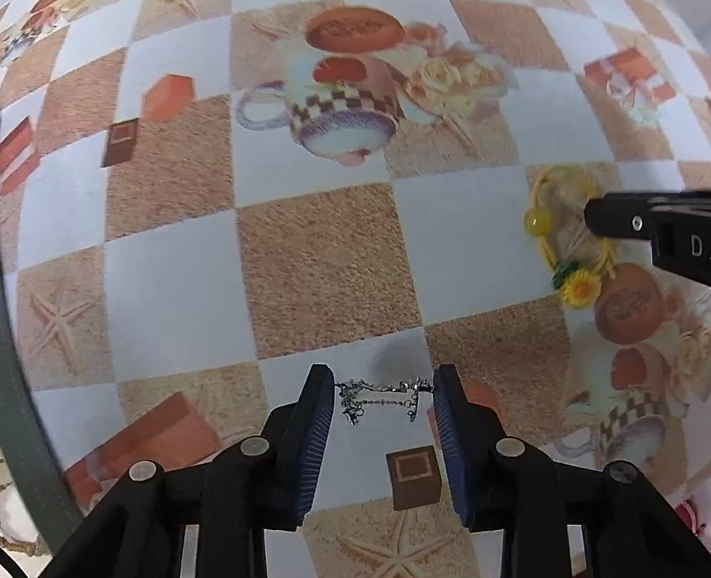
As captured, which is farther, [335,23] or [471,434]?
[335,23]

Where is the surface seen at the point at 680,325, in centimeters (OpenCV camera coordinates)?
(18.1, 2.2, 15.4)

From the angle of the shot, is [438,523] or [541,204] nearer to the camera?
[438,523]

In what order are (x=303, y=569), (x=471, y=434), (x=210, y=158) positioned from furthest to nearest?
1. (x=210, y=158)
2. (x=303, y=569)
3. (x=471, y=434)

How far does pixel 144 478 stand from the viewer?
6.6 cm

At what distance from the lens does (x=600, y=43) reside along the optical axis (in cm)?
18.6

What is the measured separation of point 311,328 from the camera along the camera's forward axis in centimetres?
14.5

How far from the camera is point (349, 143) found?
0.158 metres

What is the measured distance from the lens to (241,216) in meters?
0.150

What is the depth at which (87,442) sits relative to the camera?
131mm

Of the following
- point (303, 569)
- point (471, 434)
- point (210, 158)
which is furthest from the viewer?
point (210, 158)

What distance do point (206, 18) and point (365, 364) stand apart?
0.210m

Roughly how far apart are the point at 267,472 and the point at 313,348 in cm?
7.2

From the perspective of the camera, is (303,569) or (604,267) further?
(604,267)

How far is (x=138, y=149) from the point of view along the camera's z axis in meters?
0.154

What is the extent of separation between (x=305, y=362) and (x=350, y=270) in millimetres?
40

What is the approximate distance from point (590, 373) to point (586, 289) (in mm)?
40

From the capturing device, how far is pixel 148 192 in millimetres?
150

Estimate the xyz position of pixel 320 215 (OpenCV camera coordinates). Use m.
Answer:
(-0.014, -0.030, 0.152)

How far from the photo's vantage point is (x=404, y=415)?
0.142 m

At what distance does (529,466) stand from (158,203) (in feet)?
0.548

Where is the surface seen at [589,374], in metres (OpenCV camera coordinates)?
(0.107, 0.041, 0.148)

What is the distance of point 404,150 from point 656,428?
0.629 feet
